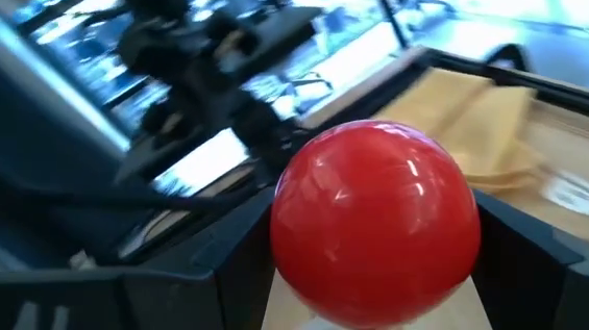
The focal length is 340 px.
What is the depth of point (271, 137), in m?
0.603
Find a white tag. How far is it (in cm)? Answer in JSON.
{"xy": [568, 191], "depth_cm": 34.7}
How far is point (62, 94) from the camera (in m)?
2.828
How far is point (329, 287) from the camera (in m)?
0.081
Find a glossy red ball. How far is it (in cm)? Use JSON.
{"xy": [376, 221], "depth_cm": 7.8}
